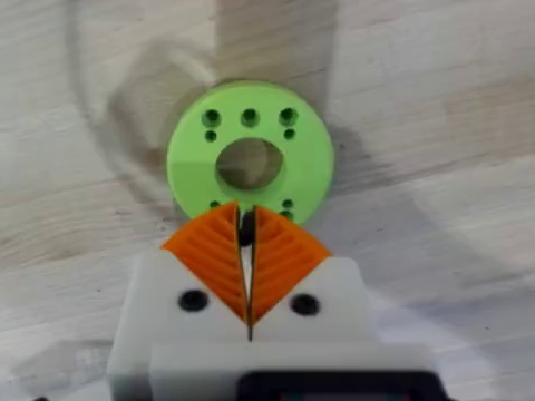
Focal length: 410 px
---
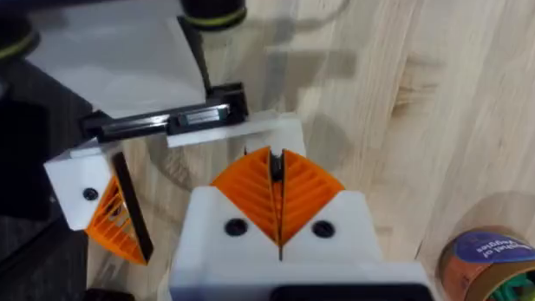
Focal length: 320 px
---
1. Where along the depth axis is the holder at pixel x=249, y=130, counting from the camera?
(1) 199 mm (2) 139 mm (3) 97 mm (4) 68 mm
1
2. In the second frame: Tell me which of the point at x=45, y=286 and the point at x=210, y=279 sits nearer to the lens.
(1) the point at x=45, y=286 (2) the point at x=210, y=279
2
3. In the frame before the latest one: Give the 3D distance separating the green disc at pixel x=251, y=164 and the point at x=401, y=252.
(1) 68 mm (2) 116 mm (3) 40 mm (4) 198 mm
2
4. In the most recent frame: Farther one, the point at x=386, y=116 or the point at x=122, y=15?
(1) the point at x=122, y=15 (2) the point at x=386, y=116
2
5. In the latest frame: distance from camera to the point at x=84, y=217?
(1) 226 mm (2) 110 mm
1
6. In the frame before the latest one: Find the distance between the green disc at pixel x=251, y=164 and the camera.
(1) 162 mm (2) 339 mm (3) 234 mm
3
